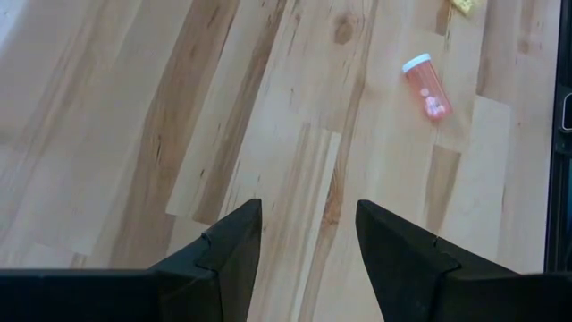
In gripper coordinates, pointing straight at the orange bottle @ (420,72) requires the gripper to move up.
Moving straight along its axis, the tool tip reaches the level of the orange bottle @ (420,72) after 8.9 inches.
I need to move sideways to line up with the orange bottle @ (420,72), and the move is 5.1 inches right.
